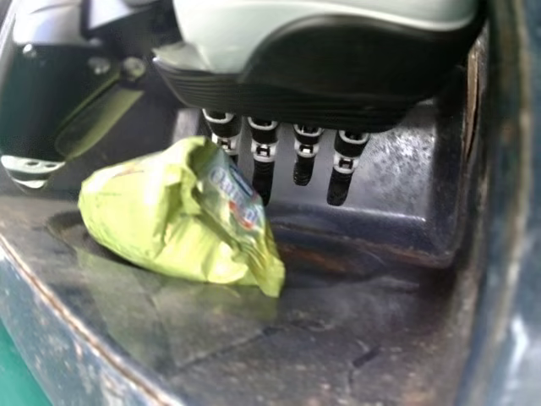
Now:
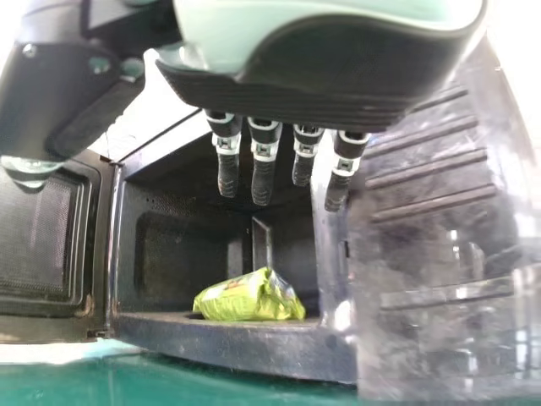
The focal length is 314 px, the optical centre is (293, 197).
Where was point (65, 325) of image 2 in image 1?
out of view
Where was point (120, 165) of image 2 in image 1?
out of view
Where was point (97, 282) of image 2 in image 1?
out of view
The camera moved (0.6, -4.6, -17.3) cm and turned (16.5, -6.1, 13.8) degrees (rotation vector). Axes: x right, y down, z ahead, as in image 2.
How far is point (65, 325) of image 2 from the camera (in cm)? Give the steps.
Match in image 1: out of view, so can't triangulate
Estimated depth ≈ 29.2 cm
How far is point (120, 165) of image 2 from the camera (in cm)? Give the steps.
Match in image 1: out of view, so can't triangulate
Estimated depth ≈ 39.6 cm
